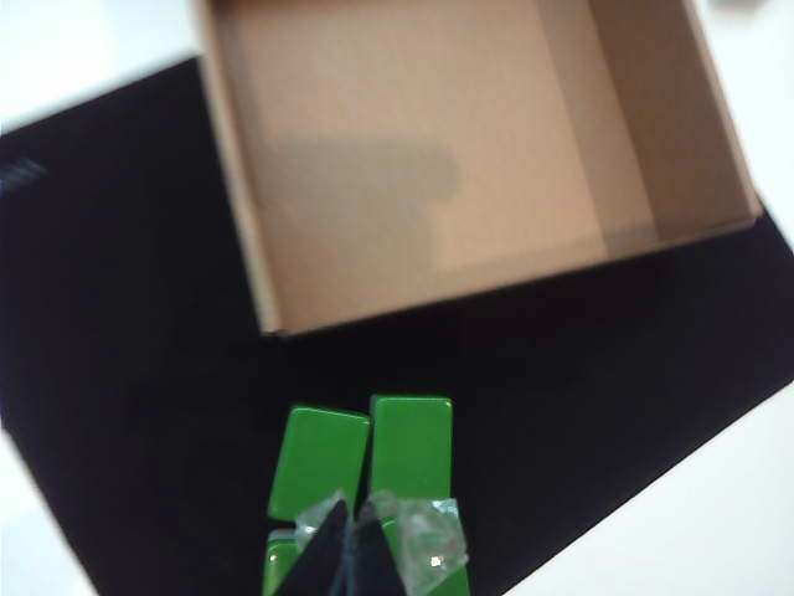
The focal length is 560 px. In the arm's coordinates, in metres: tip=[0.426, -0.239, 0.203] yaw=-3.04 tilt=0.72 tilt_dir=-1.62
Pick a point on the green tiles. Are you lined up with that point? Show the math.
Green tiles: at (410, 448)
Where the gripper would land, going straight down: (337, 463)
Offset right in the image ≈ 0.029 m
Offset up in the image ≈ 0.006 m
Image right, in the arm's axes = (cos(yaw), sin(yaw)) = (cos(-3.04), sin(-3.04)) = (-0.995, -0.101)
Image up, in the arm's axes = (-sin(yaw), cos(yaw)) = (0.101, -0.995)
Move = offset right * image right + offset up * image up = 0.029 * (-0.995, -0.101) + 0.006 * (0.101, -0.995) = (-0.028, -0.009) m
Target = tip + move = (0.426, -0.239) + (-0.028, -0.009) = (0.398, -0.248) m
Length of the move = sqrt((-0.028)^2 + (-0.009)^2) = 0.029 m
Lined up (within 0.02 m)? 0.029 >= 0.02, so no
